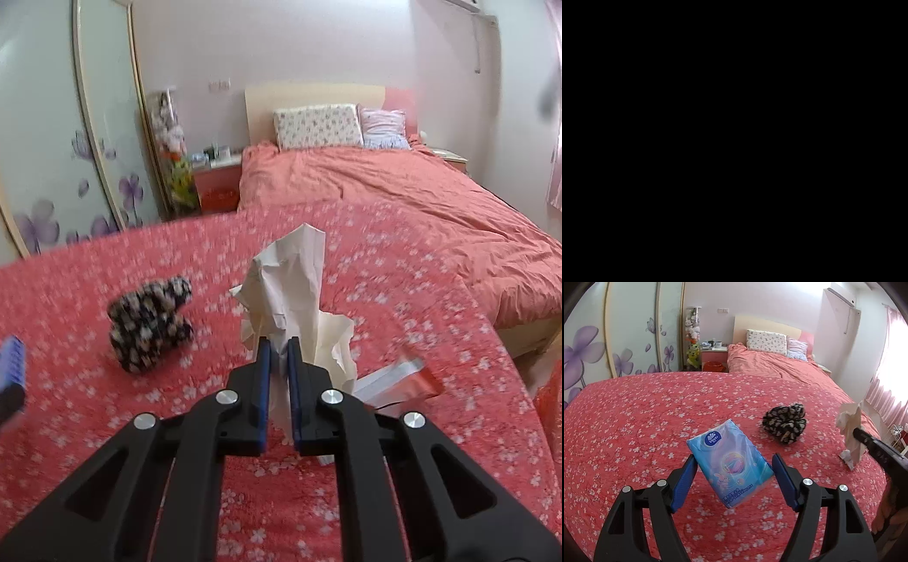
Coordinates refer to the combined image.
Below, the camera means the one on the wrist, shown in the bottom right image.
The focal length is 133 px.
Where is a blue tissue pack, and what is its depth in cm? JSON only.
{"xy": [729, 465], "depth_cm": 10.3}
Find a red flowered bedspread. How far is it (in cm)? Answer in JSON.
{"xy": [629, 422], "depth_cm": 20.6}
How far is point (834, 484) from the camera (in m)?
0.15
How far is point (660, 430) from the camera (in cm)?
20.3
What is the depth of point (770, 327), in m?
1.74
